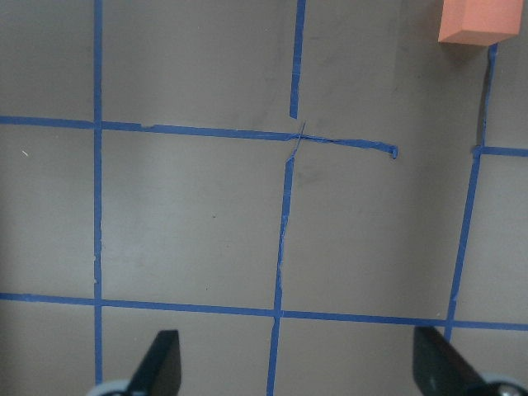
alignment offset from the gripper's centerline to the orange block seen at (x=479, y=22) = right 21.4cm and up 22.0cm
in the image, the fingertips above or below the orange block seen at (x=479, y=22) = below
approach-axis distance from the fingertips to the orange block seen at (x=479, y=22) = 27.3cm
